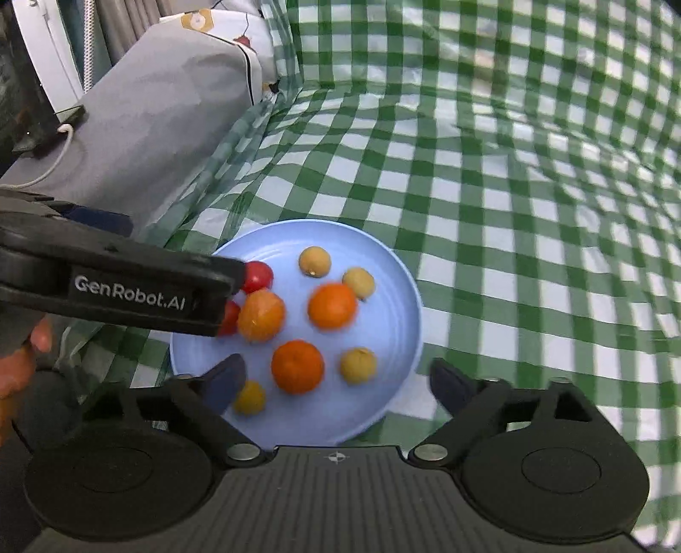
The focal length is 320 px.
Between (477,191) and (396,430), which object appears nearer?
(396,430)

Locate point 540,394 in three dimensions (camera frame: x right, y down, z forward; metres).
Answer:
(0.059, 0.032, 0.075)

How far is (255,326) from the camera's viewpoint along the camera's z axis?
0.228 m

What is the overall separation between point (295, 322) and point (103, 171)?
9.87 inches

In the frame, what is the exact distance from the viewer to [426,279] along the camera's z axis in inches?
10.63

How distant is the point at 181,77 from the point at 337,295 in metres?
0.346

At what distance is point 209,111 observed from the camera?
36.0cm

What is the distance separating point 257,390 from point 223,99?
1.297 feet

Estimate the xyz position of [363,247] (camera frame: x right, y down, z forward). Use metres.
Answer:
(0.021, -0.031, 0.271)

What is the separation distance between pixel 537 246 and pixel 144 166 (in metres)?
0.434

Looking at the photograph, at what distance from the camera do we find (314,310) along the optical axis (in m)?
0.239

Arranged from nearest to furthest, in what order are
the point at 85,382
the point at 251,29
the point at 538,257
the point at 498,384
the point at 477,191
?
the point at 498,384 < the point at 85,382 < the point at 538,257 < the point at 477,191 < the point at 251,29

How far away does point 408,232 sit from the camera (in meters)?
0.303

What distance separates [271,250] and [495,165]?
0.288 meters

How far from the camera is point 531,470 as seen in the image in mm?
44

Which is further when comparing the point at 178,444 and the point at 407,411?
the point at 407,411

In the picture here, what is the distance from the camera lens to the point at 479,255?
28.1cm

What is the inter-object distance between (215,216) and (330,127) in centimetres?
21.5

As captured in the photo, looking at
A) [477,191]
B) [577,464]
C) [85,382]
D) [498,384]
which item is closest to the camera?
[577,464]

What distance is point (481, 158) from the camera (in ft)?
1.153

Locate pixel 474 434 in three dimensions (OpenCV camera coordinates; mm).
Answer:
(31, 34, 62)

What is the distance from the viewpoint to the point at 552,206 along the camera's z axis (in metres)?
0.303

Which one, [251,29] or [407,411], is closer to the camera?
[407,411]
